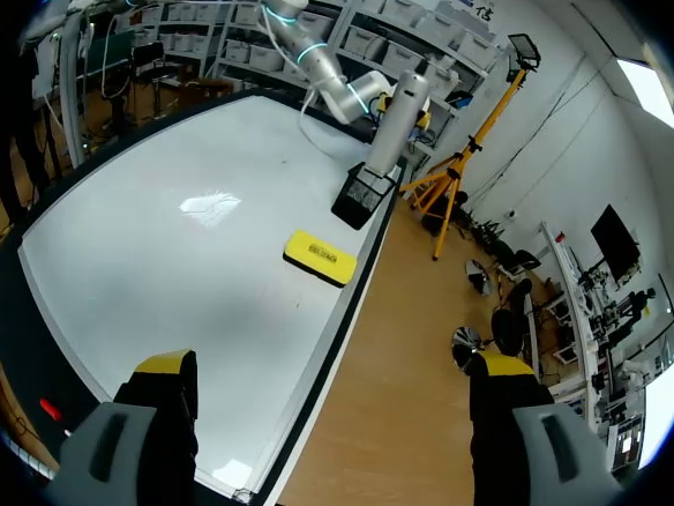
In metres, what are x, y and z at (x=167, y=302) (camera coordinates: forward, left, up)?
(0.259, 0.222, -0.065)

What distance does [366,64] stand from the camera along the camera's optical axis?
4.742 ft

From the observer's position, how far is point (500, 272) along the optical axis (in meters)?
2.187

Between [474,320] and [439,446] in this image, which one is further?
[474,320]

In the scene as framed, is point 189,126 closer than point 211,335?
No

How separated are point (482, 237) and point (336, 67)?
2505 millimetres

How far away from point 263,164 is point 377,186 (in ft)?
0.826

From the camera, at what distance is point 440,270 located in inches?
70.49

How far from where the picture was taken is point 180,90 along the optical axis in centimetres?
160.4

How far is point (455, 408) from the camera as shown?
1121 mm

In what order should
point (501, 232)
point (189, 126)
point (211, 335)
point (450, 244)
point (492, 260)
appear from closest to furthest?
point (211, 335)
point (189, 126)
point (450, 244)
point (492, 260)
point (501, 232)

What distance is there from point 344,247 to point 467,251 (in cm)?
214.9

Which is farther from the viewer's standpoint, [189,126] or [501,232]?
[501,232]

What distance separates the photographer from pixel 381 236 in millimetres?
502

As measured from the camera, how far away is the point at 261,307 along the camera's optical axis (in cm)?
31.2

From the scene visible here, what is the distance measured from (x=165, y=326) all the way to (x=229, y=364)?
3.77 inches

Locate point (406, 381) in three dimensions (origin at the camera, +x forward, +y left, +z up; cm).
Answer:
(114.6, -37.8, -69.5)

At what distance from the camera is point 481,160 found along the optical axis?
6.779ft

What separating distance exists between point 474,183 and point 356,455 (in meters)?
2.615

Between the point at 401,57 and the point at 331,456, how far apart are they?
2.462 meters

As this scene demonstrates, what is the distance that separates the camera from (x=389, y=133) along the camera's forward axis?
1.105ft

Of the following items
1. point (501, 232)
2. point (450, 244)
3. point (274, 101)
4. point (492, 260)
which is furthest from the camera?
point (501, 232)

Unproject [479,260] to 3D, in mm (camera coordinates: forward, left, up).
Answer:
(2153, -1436, -79)
